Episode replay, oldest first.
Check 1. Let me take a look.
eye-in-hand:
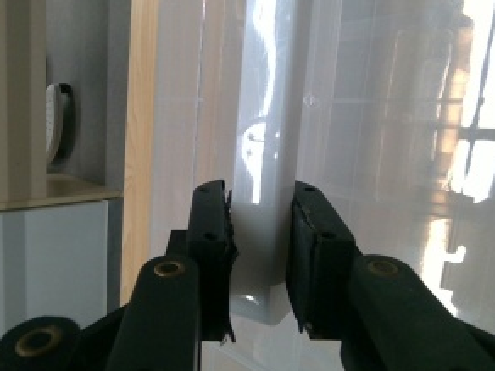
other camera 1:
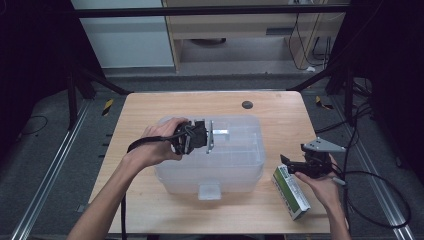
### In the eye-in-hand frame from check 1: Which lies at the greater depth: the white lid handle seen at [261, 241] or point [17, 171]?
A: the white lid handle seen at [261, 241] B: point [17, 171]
B: point [17, 171]

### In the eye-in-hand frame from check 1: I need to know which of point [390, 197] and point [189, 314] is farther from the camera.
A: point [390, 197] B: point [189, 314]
A: point [390, 197]

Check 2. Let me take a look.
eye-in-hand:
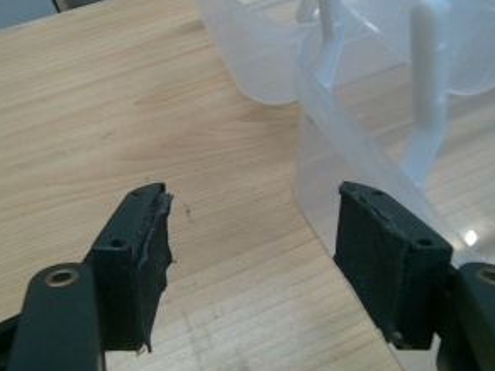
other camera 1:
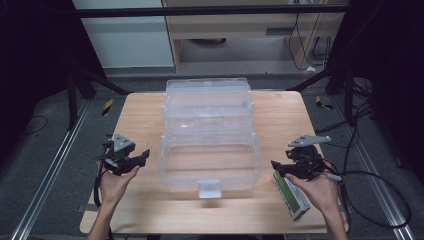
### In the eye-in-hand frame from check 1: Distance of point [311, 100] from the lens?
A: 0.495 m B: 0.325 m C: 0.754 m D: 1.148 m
B: 0.325 m

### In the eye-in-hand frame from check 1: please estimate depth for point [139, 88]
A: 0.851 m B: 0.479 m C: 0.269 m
B: 0.479 m

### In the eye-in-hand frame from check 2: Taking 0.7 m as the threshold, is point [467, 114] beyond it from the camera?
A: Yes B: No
B: No

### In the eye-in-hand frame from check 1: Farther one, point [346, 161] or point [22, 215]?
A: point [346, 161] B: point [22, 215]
B: point [22, 215]

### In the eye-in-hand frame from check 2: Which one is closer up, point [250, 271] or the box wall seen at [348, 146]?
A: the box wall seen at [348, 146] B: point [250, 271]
A: the box wall seen at [348, 146]

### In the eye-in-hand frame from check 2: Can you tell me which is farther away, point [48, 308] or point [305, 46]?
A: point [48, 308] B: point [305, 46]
B: point [305, 46]

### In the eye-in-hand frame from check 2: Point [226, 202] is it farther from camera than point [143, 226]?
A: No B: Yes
B: Yes

